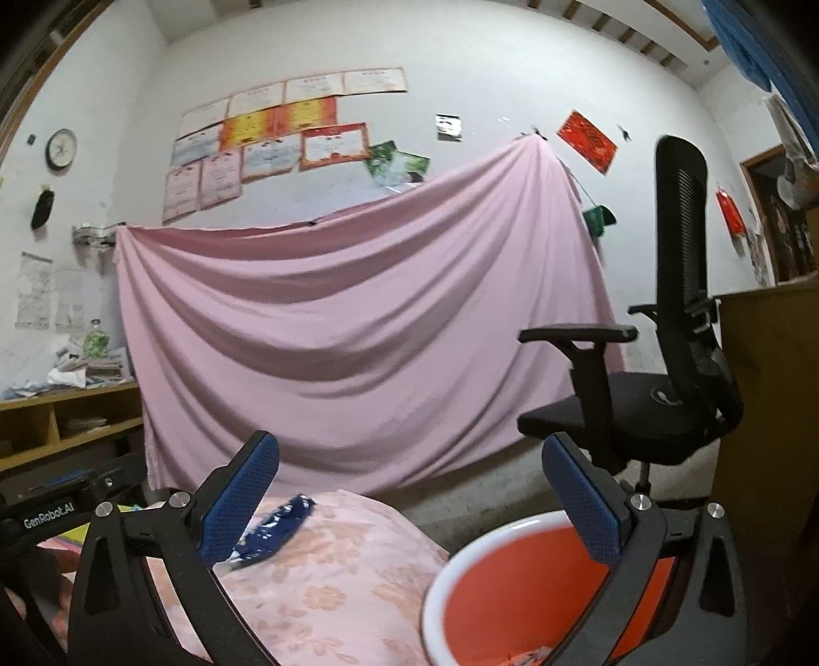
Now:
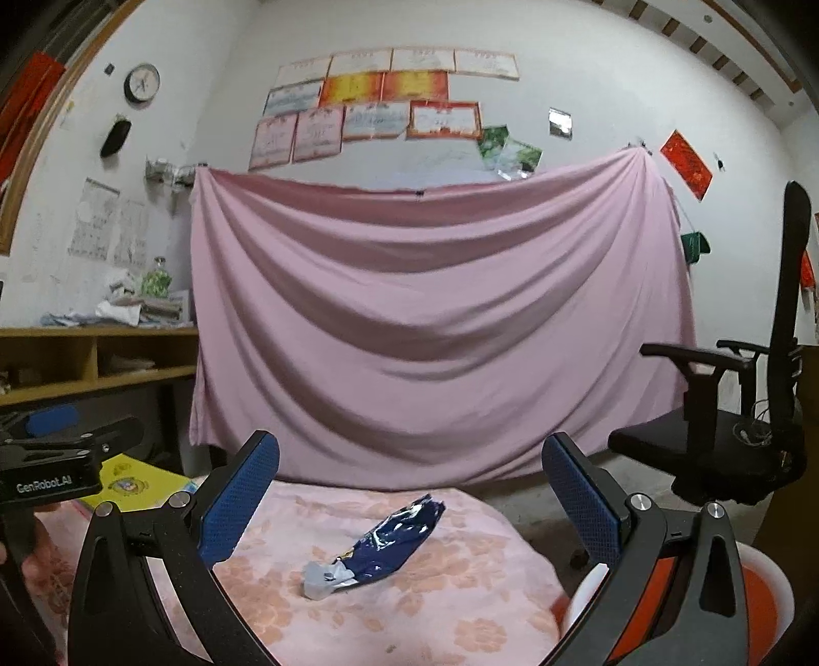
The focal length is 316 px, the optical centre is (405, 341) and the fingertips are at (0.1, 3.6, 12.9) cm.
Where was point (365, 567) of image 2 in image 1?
[249, 550]
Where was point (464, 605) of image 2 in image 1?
[318, 576]
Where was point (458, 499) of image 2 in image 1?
[341, 497]
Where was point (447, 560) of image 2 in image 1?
[314, 544]
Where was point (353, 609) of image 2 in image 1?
[242, 581]
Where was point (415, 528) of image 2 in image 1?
[290, 520]
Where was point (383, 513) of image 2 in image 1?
[270, 511]
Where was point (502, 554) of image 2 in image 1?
[363, 538]
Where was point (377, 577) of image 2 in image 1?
[260, 557]
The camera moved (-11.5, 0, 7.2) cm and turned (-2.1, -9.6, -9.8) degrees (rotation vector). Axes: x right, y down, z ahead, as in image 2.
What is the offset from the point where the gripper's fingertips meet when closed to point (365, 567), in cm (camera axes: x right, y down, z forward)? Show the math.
Same point in image 1: (249, 550)
Lens distortion: too large to triangulate
Depth ~ 19.3 cm
Right of the camera ~ -3.0 cm
Down from the camera ~ 17.2 cm
From the fingertips = (right, down, depth) - fingertips = (-3.0, 17.2, 19.3) - (0.1, 3.6, 12.9) = (-3.1, 13.6, 6.4) cm
Between the fingers? no
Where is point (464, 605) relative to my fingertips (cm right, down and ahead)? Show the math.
Same point in image 1: (318, 576)
Lens distortion: too large to triangulate
Depth ~ 16.1 cm
Right of the camera ~ 4.2 cm
Down from the camera ~ 18.7 cm
From the fingertips = (right, down, depth) - fingertips = (4.2, 18.7, 16.1) - (0.1, 3.6, 12.9) = (4.1, 15.1, 3.2) cm
Between the fingers? no
